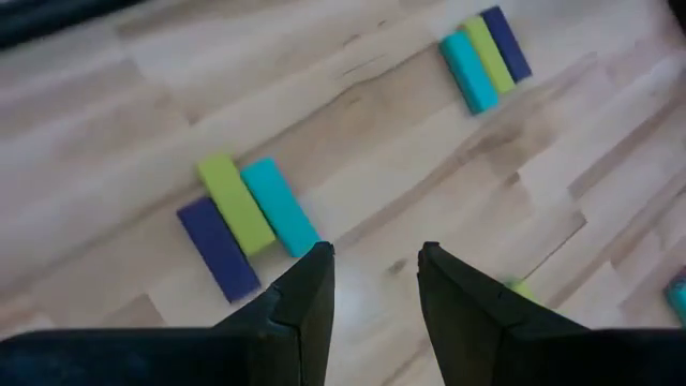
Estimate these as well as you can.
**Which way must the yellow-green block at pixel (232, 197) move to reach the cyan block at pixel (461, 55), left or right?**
right

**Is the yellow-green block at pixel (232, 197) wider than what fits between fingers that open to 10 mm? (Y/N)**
Y

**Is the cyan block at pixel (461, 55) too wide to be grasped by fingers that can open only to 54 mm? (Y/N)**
N

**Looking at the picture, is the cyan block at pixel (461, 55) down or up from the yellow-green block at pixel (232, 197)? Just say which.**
up

